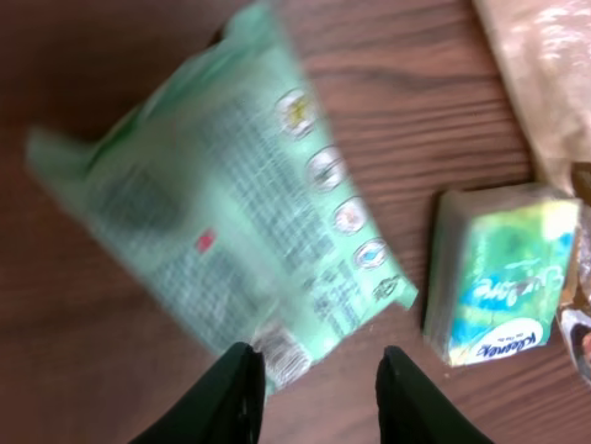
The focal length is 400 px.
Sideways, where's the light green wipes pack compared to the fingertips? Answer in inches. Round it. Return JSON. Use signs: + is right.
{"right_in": -1}

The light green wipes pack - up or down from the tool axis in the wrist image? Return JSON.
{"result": "up"}

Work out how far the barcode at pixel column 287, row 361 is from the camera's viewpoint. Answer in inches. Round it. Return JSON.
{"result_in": 6}

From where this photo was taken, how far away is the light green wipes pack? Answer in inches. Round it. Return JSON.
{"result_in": 5}

